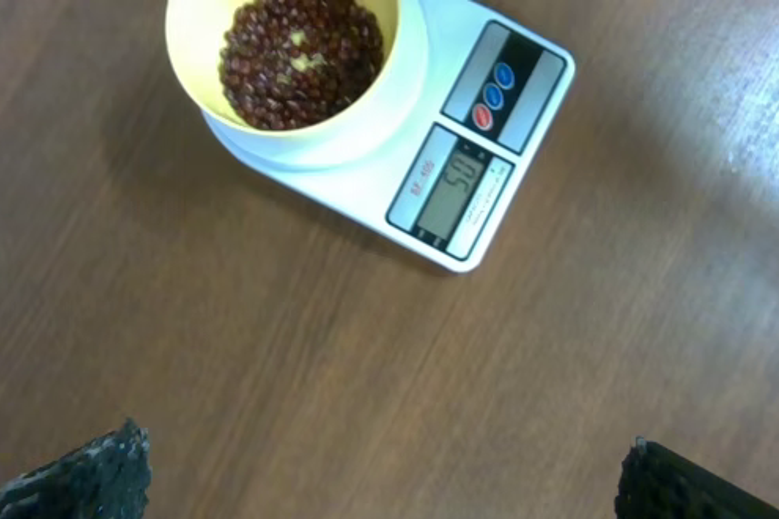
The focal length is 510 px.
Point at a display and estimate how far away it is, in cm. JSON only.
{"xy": [463, 170], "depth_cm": 30.7}
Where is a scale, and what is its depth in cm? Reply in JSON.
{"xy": [417, 173], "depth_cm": 30.5}
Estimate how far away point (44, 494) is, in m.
0.069
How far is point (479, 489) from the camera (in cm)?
30.8
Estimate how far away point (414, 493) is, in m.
0.311
